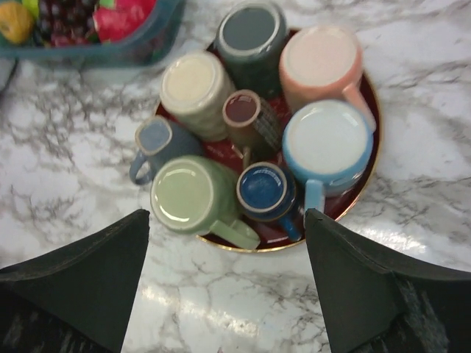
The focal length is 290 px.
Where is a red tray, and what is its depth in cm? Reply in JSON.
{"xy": [219, 151], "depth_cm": 39.7}
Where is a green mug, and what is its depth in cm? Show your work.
Location: (193, 198)
Endpoints: (200, 235), (217, 162)
Apparent size = √((217 - 200)² + (235 - 162)²) = 75 px
Actual size ≈ 7.7 cm
Depth = focal length · actual size / apparent size = 290 · 7.7 / 75 = 29.8 cm
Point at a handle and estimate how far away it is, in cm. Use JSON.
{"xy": [352, 93], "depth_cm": 28.4}
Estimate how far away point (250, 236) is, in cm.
32.9
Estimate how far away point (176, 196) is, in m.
0.292
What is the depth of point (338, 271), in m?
0.099
